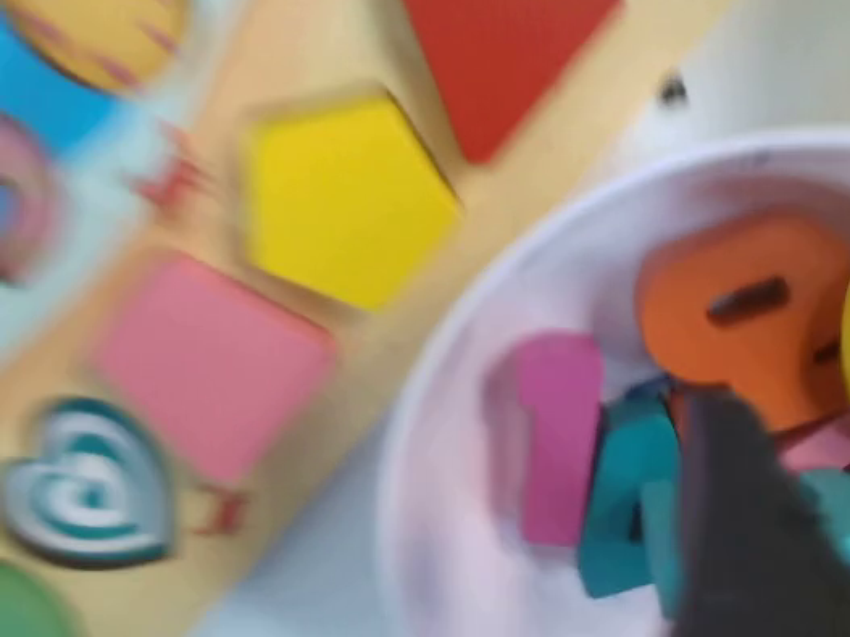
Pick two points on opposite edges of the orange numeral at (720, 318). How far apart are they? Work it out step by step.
Real size ≈ 3.5 cm
Edges: (638, 315), (839, 324)
Size in pixels = √((839 - 638)² + (324 - 315)²) = 201 px
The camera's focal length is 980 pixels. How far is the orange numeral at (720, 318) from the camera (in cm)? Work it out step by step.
Depth = focal length · real size / size in pixels = 980 · 3.5 / 201 = 17.1 cm
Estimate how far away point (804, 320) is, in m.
0.173
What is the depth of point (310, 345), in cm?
17.9
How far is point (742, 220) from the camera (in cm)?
17.2
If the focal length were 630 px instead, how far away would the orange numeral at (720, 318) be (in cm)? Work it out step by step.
Depth = focal length · real size / size in pixels = 630 · 3.5 / 201 = 11.0 cm
